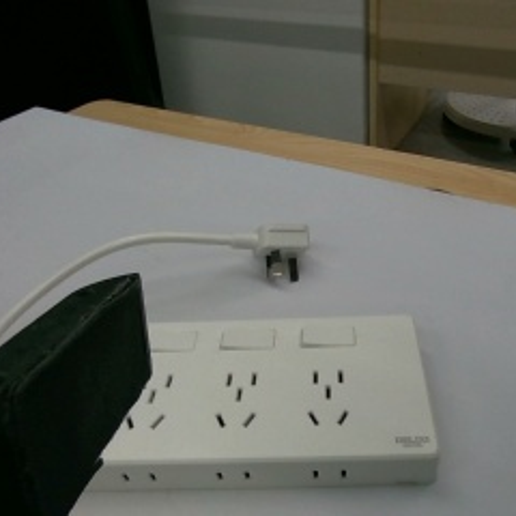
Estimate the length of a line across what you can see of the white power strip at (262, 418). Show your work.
Actual span ≈ 8.8 cm
Opposite edges: (260, 320), (265, 485)
Span in pixels = √((265 − 260)² + (485 − 320)²) = 165 px
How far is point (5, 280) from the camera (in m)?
0.35
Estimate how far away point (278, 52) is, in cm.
153.6
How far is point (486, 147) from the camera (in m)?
1.80
